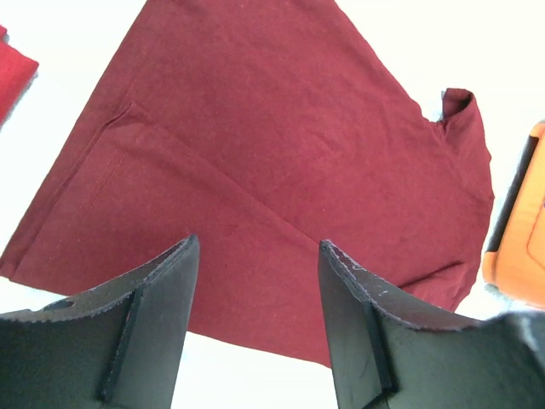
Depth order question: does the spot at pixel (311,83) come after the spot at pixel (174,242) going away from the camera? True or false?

True

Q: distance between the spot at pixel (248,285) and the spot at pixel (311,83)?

About 20.7 centimetres

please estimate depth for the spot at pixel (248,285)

About 32.7 centimetres

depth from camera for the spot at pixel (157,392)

About 9.9 centimetres

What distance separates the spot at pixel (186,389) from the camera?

About 31.1 centimetres

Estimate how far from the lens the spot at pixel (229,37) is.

About 27.2 centimetres

